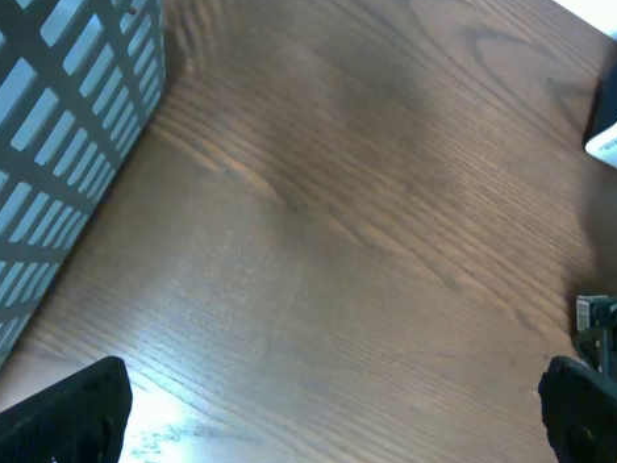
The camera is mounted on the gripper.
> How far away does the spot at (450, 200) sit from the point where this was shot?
40.5 cm
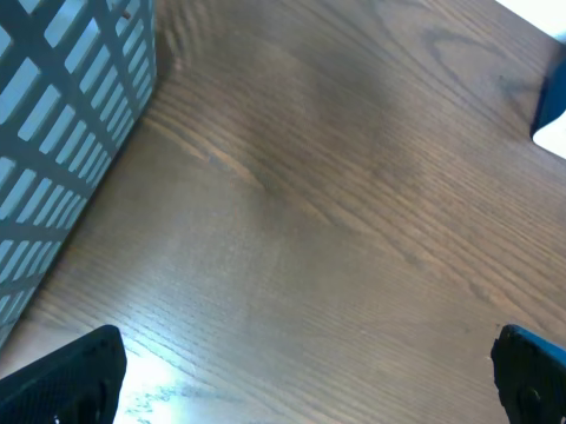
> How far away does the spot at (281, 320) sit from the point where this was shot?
36.3 cm
